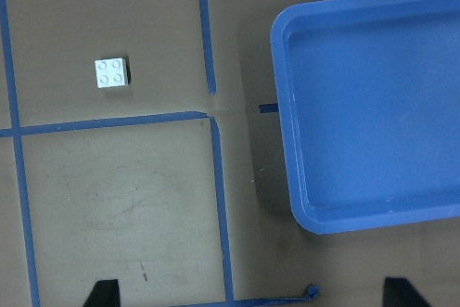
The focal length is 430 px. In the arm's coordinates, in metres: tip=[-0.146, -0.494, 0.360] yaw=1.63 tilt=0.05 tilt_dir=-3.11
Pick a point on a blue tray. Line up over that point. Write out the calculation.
Blue tray: pixel (396, 81)
Going straight down, the gripper lands at: (230, 160)
Gap right in the picture ~ 0.201 m
Gap up in the picture ~ 0.093 m
Picture right, in the arm's axes = (cos(yaw), sin(yaw)) = (cos(1.63), sin(1.63)) = (-0.059, 0.998)
Picture up, in the arm's axes = (-sin(yaw), cos(yaw)) = (-0.998, -0.059)
Move = gap right * picture right + gap up * picture up = 0.201 * (-0.059, 0.998) + 0.093 * (-0.998, -0.059) = (-0.105, 0.195) m
New position = tip + move = (-0.146, -0.494) + (-0.105, 0.195) = (-0.251, -0.299) m
Distance to move = sqrt((-0.105)**2 + 0.195**2) = 0.221 m
Lined up already (within 0.02 m)? 0.221 >= 0.02, so no
